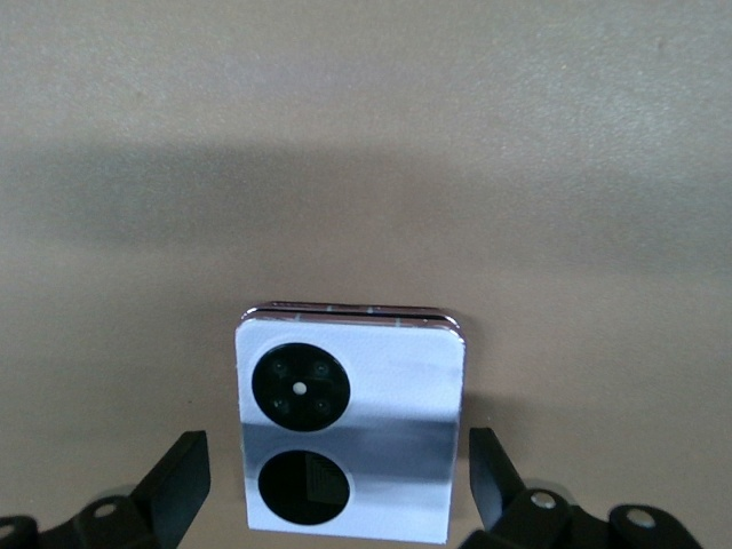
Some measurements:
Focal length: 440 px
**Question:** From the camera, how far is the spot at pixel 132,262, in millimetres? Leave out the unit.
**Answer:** 160

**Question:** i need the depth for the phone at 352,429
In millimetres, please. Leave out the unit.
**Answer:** 150

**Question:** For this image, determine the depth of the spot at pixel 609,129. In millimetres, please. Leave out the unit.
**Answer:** 136

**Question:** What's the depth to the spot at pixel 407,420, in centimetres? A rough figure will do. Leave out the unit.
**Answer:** 15

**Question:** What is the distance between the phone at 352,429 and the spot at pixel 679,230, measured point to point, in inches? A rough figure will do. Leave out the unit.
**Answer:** 5

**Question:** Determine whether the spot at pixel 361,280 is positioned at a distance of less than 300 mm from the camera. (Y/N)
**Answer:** Y

